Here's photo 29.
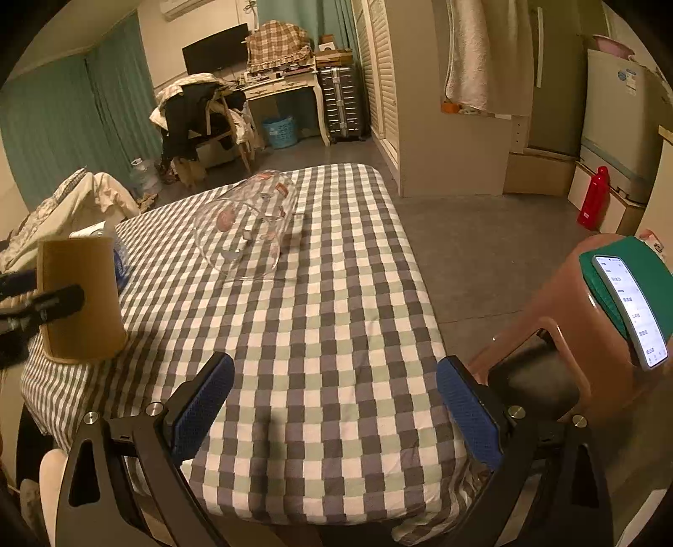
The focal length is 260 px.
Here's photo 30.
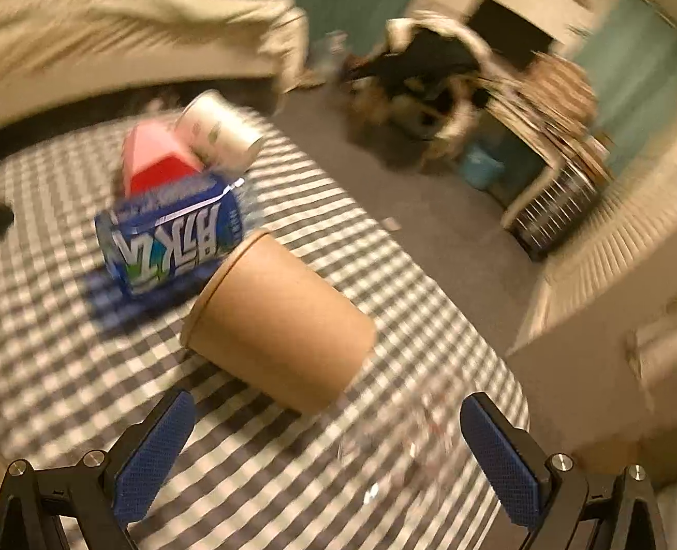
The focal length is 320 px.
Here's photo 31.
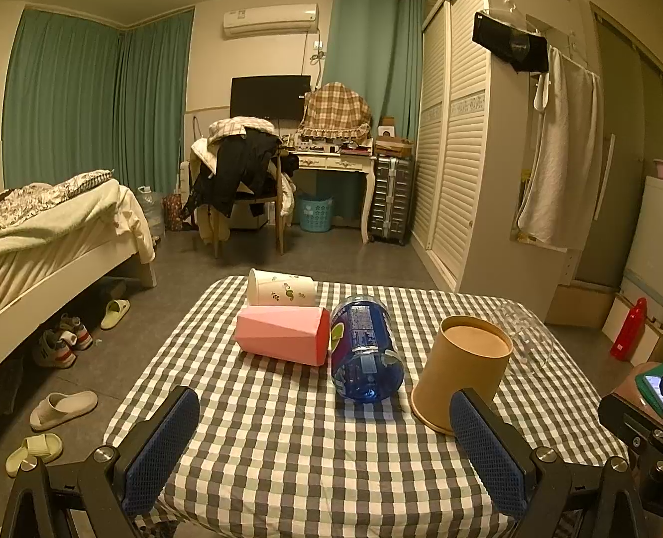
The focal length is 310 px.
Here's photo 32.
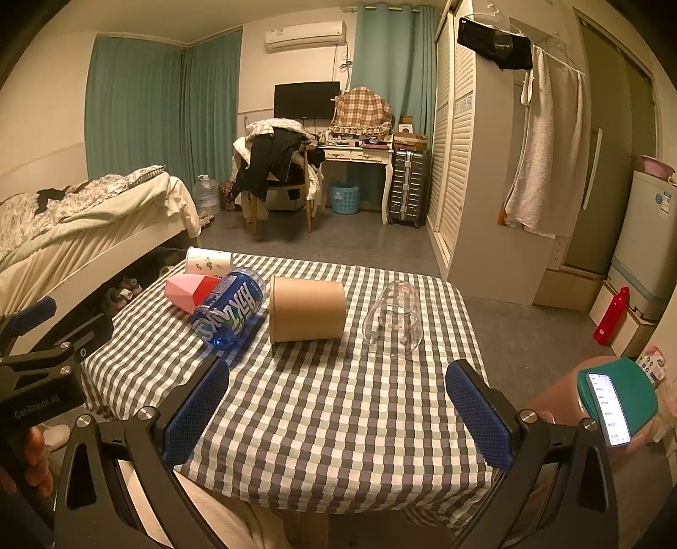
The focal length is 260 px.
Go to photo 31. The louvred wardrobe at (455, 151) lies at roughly 166.9 centimeters from the camera.
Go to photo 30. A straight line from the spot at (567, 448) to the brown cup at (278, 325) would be 156.7 centimeters long.
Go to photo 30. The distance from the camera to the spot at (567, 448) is 101.0 centimeters.
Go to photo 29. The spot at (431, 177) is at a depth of 116.6 centimeters.
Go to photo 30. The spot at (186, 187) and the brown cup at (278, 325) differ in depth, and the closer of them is the brown cup at (278, 325).
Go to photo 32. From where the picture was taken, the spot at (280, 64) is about 213.0 centimeters away.
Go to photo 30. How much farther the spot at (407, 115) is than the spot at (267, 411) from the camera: 195.3 centimeters.
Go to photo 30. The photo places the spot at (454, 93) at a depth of 145.2 centimeters.
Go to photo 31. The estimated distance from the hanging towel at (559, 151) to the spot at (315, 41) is 233.1 centimeters.
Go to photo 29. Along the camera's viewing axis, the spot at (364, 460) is 10.2 centimeters out.
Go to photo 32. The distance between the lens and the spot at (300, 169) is 183.9 centimeters.
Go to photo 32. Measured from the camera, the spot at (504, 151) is 93.7 centimeters away.
